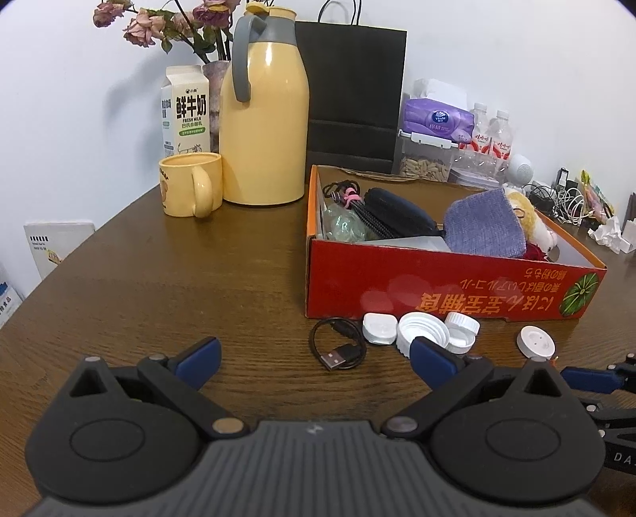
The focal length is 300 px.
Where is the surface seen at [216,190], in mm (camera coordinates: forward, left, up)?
(405, 145, 110)

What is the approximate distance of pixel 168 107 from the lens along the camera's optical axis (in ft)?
1.357

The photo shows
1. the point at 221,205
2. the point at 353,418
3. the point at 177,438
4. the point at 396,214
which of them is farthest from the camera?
the point at 221,205

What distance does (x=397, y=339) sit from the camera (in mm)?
209

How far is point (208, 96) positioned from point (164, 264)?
339 millimetres

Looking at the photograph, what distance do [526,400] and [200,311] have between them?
0.750ft

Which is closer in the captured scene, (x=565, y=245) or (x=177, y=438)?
(x=177, y=438)

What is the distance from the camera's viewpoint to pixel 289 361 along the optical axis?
19.5 cm

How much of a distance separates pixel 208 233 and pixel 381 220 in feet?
0.693

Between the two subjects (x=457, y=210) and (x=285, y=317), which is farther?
(x=457, y=210)

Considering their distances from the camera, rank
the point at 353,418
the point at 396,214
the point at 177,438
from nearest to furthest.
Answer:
the point at 177,438 → the point at 353,418 → the point at 396,214

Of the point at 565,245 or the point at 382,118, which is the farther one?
the point at 382,118

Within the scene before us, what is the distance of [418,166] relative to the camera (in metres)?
0.521

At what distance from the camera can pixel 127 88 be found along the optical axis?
1.737 ft

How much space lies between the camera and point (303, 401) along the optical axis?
168 millimetres

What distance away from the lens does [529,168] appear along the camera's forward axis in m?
0.566

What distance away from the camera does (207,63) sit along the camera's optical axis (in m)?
0.439

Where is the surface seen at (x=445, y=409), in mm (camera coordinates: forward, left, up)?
(65, -33, -37)

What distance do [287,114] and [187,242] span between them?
0.737ft

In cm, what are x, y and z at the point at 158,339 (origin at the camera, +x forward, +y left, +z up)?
(19.8, 12.0, -5.5)

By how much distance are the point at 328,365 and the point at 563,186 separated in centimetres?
85.6

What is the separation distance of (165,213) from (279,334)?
0.297 m

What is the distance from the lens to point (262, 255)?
31.4 cm
